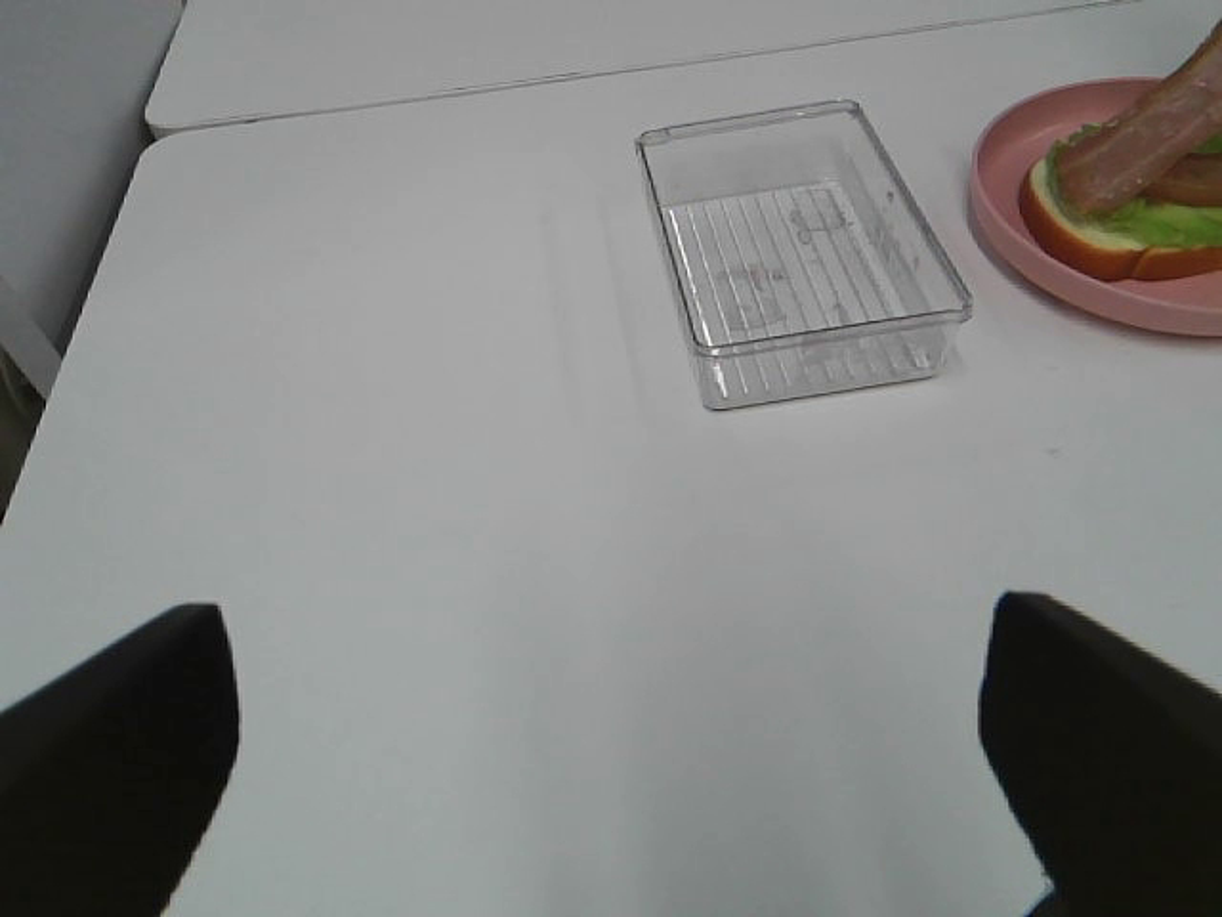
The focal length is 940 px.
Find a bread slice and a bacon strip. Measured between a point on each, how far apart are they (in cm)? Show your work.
Bread slice: at (1104, 253), depth ≈ 49.8 cm
Bacon strip: at (1114, 163), depth ≈ 51.2 cm
Offset in the image plane ≈ 5.2 cm
Depth offset = 51.2 - 49.8 = 1.4 cm
Straight-line distance = √(offset in the image plane² + depth offset²) = √(5.2² + 1.4²) = 5.4 cm
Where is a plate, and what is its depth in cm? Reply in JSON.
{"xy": [1180, 306], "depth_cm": 46.3}
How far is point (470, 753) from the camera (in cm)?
36.6
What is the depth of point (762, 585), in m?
0.41
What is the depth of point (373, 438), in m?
0.48
